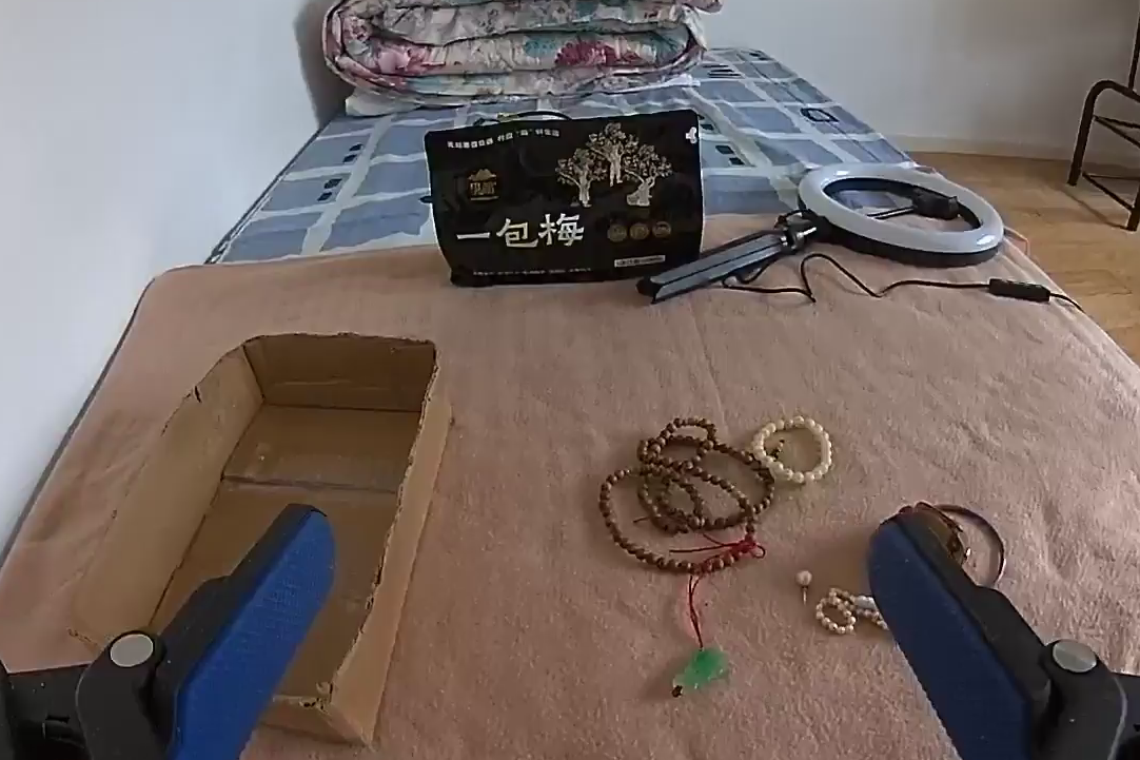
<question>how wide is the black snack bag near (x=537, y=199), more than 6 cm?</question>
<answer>yes</answer>
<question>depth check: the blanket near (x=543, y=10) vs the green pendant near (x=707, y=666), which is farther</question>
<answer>the blanket</answer>
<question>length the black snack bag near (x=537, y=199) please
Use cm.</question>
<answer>approx. 23.7 cm</answer>
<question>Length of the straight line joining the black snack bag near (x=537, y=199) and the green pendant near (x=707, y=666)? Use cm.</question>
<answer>approx. 40.1 cm</answer>
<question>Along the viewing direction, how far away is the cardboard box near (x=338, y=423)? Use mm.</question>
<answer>approx. 439 mm</answer>
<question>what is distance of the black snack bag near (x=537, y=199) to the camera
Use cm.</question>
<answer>approx. 55.7 cm</answer>
